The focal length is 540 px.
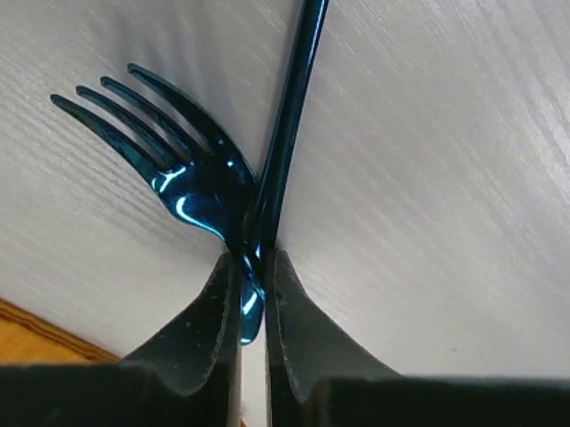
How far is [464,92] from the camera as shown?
0.395 ft

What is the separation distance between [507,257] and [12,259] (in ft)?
0.455

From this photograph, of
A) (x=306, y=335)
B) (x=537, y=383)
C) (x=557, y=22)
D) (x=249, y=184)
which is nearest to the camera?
(x=537, y=383)

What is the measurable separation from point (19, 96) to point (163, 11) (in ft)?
0.121

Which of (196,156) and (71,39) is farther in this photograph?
(196,156)

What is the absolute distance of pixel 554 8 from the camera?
0.109 m

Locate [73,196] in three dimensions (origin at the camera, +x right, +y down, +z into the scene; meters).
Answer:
(-0.052, -0.004, 0.129)

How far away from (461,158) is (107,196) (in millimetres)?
88

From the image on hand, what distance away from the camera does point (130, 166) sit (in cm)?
12.5

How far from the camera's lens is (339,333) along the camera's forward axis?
9.3 centimetres

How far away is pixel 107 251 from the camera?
0.143m

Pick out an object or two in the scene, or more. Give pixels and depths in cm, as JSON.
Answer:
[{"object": "blue fork", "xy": [167, 151], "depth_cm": 12.2}, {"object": "slim blue handle", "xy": [310, 7], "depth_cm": 10.3}]

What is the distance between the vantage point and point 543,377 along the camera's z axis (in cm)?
20.3

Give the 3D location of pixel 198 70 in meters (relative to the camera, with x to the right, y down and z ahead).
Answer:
(-0.018, -0.030, 0.111)

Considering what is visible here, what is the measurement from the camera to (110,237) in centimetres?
13.9

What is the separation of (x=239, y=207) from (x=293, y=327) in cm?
4.8

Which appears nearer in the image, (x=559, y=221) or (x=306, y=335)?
(x=306, y=335)

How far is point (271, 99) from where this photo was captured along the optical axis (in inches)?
4.62
